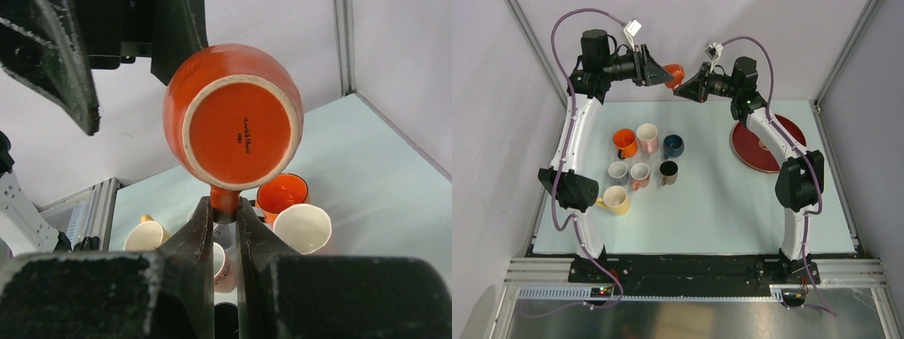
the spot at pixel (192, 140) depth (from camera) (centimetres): 8.9
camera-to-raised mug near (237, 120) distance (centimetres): 8.9
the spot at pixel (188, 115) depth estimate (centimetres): 8.7
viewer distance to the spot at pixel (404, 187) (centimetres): 49.7
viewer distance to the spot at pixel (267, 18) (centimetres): 61.6
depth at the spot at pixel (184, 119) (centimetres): 8.7
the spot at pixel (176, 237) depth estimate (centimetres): 9.0
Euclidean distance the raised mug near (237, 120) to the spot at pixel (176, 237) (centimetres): 4.3
